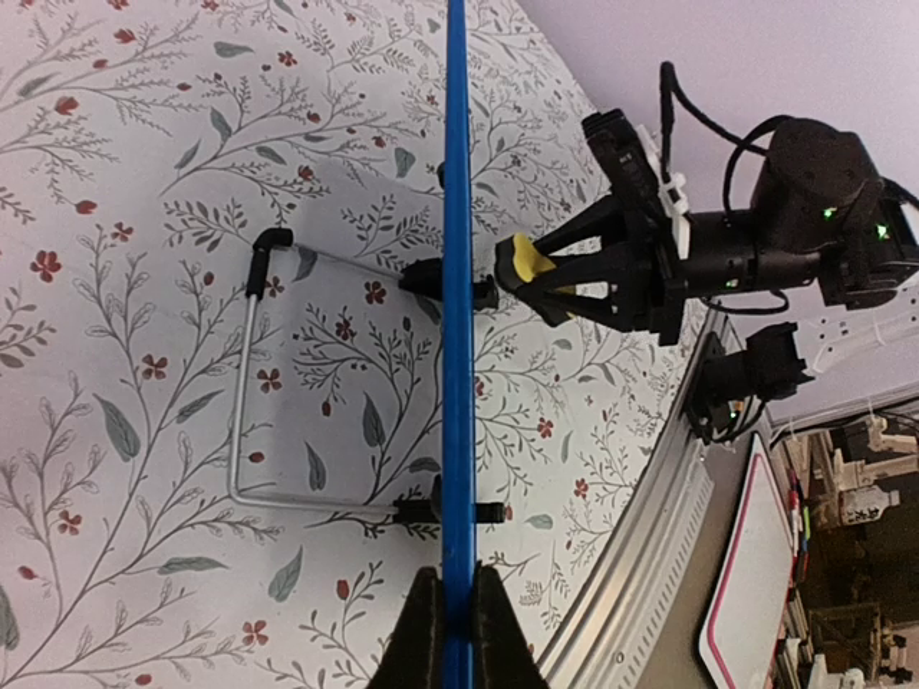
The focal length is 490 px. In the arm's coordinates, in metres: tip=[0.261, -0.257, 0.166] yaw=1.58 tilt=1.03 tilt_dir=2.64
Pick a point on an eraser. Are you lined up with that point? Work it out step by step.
Eraser: pixel (524, 261)
Where the gripper would land if lowered vertically: (245, 545)
Gap right in the image ~ 0.134 m
Gap up in the image ~ 0.175 m
Image right, in the arm's axes = (cos(yaw), sin(yaw)) = (cos(1.58), sin(1.58)) = (-0.009, 1.000)
Image up, in the arm's axes = (-sin(yaw), cos(yaw)) = (-1.000, -0.009)
Move = gap right * image right + gap up * image up = 0.134 * (-0.009, 1.000) + 0.175 * (-1.000, -0.009) = (-0.176, 0.132) m
Target = tip + move = (0.261, -0.257) + (-0.176, 0.132) = (0.085, -0.125) m
Length of the move = sqrt((-0.176)**2 + 0.132**2) = 0.220 m
Lined up (within 0.02 m)? 0.220 >= 0.02, so no
